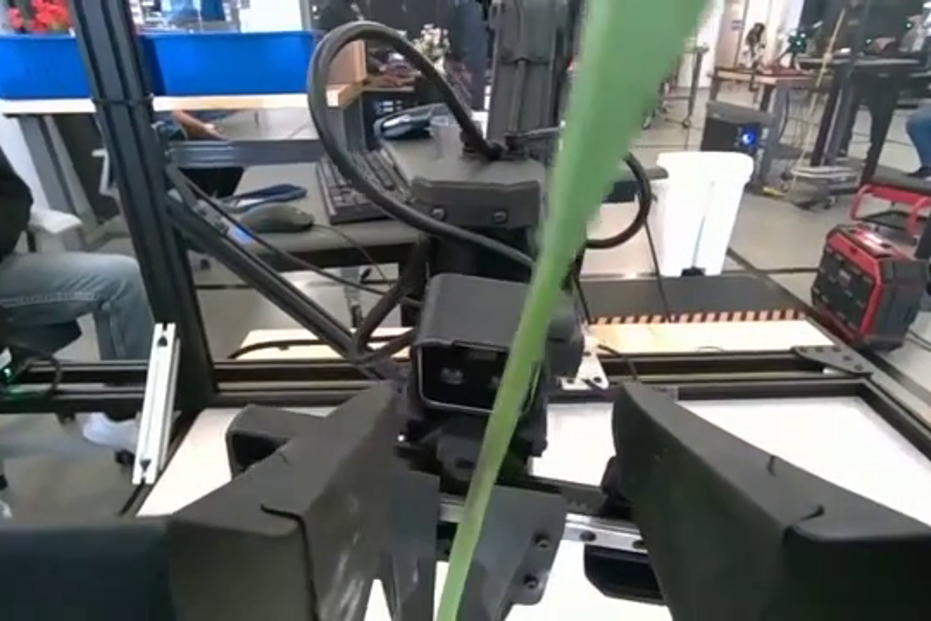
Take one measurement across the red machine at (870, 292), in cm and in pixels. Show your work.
Real size ≈ 42.8 cm
Edge pixels: (820, 267), (915, 315)
Apparent size = √((915 − 820)² + (315 − 267)²) = 106 px
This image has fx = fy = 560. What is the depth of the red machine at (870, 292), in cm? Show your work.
Distance = focal length × real size ÷ apparent size = 560 × 42.8 ÷ 106 = 226.1 cm
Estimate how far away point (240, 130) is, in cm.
229.9
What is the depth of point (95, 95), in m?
0.453
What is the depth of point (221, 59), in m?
1.874
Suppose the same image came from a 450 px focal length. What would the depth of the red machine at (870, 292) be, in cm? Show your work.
Distance = focal length × real size ÷ apparent size = 450 × 42.8 ÷ 106 = 181.7 cm
